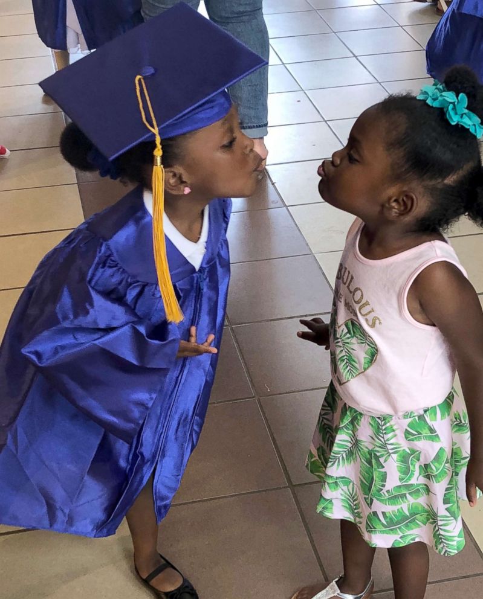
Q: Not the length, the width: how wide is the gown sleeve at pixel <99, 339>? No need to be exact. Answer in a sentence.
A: Side to side, the width of the gown sleeve at pixel <99, 339> is about 0.2 m.
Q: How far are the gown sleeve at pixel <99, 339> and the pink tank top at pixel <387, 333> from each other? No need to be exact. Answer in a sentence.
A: A string stretched from the gown sleeve at pixel <99, 339> to the pink tank top at pixel <387, 333> would measure 0.4 m.
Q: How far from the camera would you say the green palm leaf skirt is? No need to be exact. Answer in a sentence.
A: The green palm leaf skirt is at a depth of 1.5 m.
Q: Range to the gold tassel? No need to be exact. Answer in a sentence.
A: From the viewpoint of this photo, the gold tassel is 1.5 m away.
